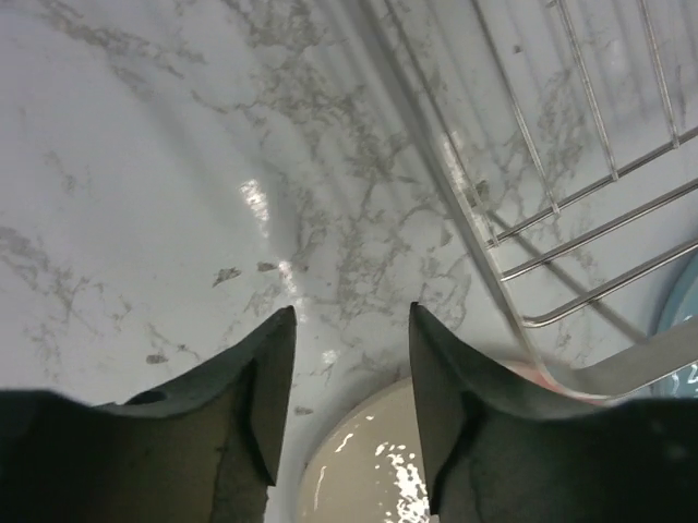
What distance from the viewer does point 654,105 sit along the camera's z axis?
206 mm

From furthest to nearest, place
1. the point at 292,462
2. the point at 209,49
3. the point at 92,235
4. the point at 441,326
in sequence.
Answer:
the point at 292,462 → the point at 92,235 → the point at 209,49 → the point at 441,326

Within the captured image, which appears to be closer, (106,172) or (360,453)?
(106,172)

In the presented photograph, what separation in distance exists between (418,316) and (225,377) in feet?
0.215

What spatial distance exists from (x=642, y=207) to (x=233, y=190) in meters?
0.210

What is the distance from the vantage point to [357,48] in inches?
7.34

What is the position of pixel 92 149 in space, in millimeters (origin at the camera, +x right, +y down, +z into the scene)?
(-118, -51, 190)

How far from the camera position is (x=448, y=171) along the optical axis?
0.208 metres

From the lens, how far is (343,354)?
9.31 inches

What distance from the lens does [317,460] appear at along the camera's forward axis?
25.6 cm

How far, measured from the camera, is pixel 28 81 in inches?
7.05

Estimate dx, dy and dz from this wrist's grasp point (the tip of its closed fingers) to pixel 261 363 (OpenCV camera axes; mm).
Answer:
(-19, 4, -54)

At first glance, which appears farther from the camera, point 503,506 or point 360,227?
point 360,227

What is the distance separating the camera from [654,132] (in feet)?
0.691

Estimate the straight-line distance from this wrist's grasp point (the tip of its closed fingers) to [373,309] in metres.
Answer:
0.081

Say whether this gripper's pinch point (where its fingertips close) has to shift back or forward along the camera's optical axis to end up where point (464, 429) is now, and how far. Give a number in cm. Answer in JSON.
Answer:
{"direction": "back", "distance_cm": 7.4}

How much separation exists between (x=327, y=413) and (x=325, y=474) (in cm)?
4.6

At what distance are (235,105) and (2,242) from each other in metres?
0.129

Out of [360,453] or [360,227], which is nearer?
[360,227]

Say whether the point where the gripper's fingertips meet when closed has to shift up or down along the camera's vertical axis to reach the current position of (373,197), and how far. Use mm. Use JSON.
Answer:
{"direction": "up", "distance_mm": 51}

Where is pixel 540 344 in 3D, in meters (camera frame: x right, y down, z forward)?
(0.107, 0.047, 0.246)

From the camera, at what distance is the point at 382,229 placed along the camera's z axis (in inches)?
8.45

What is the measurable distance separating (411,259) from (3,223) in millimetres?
195

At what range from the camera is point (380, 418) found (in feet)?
0.782

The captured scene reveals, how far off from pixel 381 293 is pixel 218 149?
107 mm

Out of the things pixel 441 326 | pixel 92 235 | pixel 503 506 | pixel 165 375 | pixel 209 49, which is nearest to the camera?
pixel 503 506

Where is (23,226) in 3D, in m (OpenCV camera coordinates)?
(-0.156, -0.017, 0.198)
